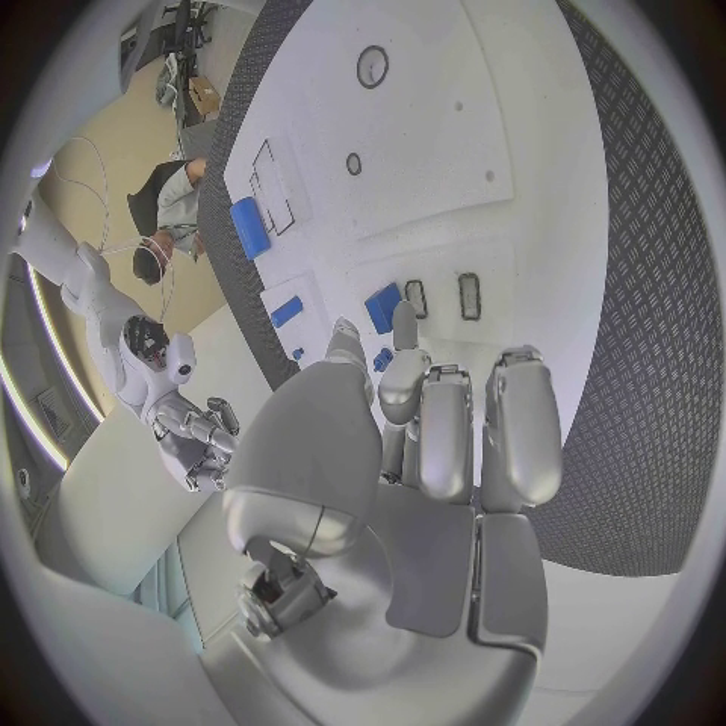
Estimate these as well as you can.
The camera sees pixel (462,310) at a depth of 0.113 m.
Going straight from pixel (462,310) to the block at (383,309) covers 0.049 m.
The block at (383,309) lies at roughly 0.130 m from the camera.
The z-distance from the camera to pixel (316,236) is 0.164 m.
The range from the camera to pixel (498,294) is 0.095 m.
In camera coordinates, pixel (531,285) has a depth of 0.083 m.
The camera sees pixel (442,324) at a depth of 0.128 m.
Pixel (498,294) lies at a distance from pixel (316,236) of about 0.146 m.
